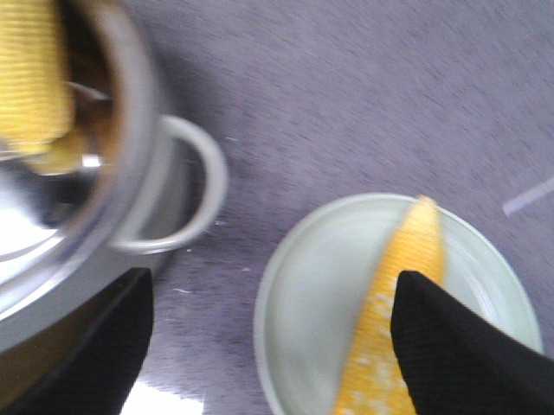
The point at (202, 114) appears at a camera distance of 36 cm.
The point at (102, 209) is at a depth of 20 cm.
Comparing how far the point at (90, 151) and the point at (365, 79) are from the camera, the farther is the point at (365, 79).
